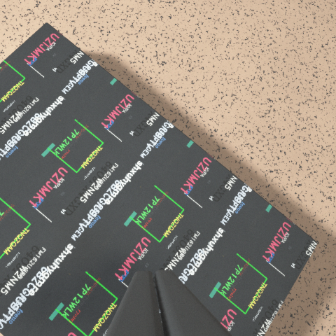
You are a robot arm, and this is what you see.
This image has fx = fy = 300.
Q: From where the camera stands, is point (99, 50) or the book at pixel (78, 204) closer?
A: the book at pixel (78, 204)
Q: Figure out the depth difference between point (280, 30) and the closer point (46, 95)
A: 9.3 cm
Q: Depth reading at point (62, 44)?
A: 18.5 cm
